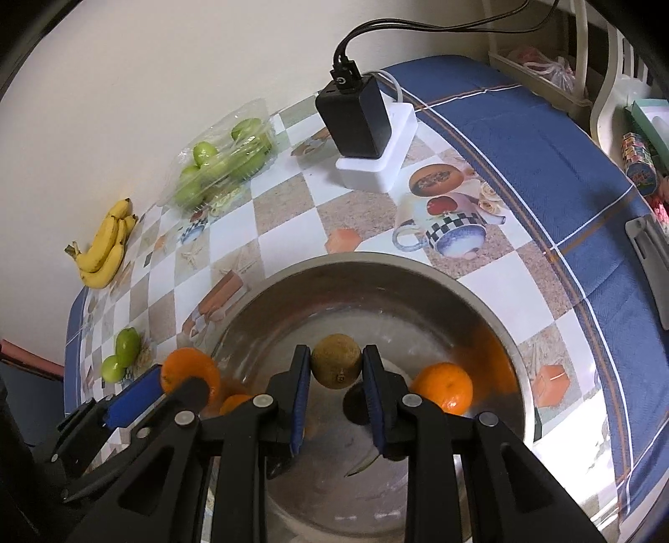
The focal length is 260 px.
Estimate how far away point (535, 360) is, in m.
0.124
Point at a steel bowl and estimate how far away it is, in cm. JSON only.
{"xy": [421, 317], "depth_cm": 15.8}
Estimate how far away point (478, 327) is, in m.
0.126
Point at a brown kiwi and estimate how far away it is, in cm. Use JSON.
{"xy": [335, 355], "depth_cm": 11.0}
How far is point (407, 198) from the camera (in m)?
0.203
